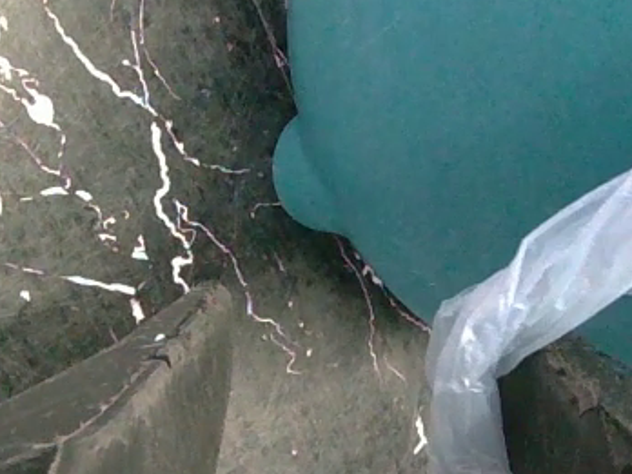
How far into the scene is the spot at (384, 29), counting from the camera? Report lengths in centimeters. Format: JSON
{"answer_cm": 15.1}
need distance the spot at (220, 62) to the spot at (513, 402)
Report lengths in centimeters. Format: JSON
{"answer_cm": 13.0}
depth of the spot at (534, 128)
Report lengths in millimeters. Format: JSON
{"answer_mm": 129}
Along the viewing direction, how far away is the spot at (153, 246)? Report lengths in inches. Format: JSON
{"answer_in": 8.1}
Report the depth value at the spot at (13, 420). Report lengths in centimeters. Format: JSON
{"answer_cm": 8.7}
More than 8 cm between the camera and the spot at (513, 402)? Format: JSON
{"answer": true}
